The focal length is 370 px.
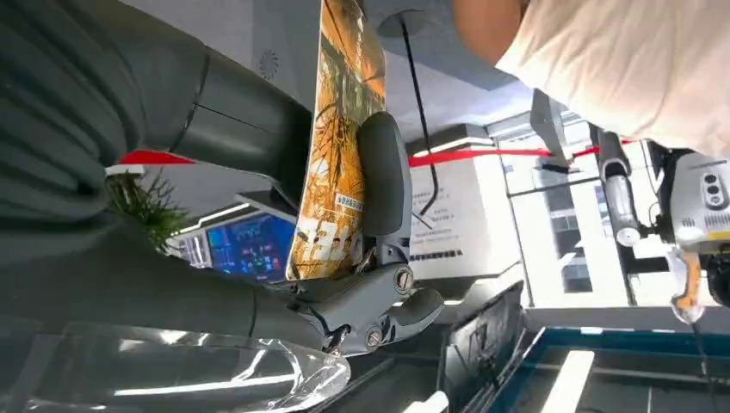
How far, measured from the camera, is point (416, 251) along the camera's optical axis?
615.3 centimetres

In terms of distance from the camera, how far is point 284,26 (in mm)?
1159

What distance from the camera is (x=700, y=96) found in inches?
20.76

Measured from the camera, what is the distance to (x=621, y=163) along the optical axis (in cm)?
157.3

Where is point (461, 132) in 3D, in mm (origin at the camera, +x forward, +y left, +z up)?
(5855, -1511, 1217)

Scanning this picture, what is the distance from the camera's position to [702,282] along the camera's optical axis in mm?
1464

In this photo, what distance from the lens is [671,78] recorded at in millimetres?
531

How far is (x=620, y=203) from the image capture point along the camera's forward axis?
1.589 m

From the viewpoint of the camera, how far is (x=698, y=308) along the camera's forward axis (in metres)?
1.430

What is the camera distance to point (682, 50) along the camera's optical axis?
0.515 metres
